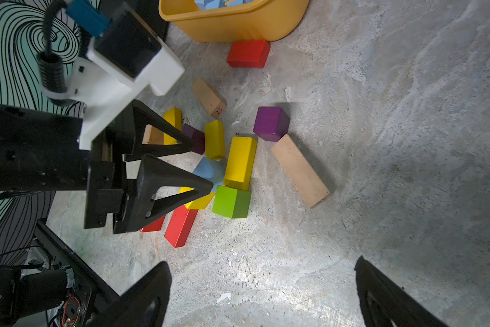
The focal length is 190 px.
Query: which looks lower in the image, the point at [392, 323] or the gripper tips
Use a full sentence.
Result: In the image, the point at [392, 323] appears lower than the gripper tips.
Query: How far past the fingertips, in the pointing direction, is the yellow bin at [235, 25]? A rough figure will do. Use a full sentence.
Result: The gripper's remaining advance to be level with the yellow bin at [235, 25] is 228 mm.
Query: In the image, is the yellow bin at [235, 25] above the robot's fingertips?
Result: Yes.
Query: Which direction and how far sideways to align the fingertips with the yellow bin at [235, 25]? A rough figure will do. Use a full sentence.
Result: For the fingers to line up with the yellow bin at [235, 25], the hand should shift 33 mm to the left.
